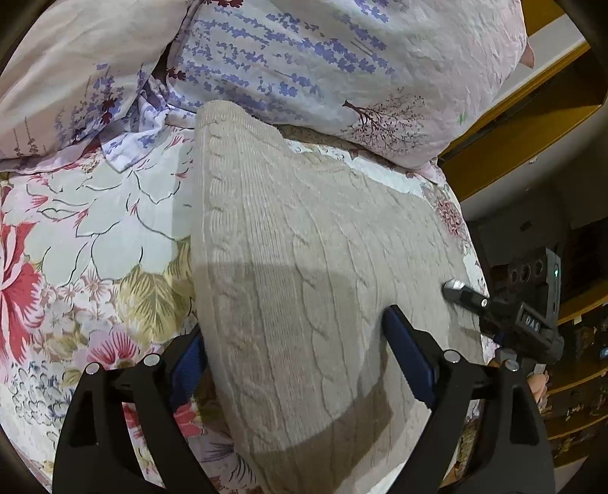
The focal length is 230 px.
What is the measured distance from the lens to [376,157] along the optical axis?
0.294 m

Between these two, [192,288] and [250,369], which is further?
[192,288]

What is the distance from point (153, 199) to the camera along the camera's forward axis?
11.7 centimetres

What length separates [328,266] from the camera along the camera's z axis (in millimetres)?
113

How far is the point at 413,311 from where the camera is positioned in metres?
0.136

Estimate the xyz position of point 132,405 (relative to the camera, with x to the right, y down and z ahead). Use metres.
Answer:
(-0.083, 0.077, 0.072)

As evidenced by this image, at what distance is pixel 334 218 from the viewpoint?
5.44 inches

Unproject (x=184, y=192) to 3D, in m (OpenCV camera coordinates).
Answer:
(-0.073, -0.035, 0.130)

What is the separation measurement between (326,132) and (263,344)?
0.211 meters

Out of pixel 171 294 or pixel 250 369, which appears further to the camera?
pixel 171 294

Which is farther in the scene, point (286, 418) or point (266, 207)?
point (266, 207)

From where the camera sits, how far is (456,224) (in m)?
0.399

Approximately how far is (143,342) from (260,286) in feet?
0.229

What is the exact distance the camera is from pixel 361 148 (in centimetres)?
28.1

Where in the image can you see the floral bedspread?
[95, 228]

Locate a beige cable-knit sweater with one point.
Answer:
[304, 266]

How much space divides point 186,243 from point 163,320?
0.045m

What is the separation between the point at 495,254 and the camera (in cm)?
265.2

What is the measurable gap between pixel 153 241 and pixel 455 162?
173.0 centimetres
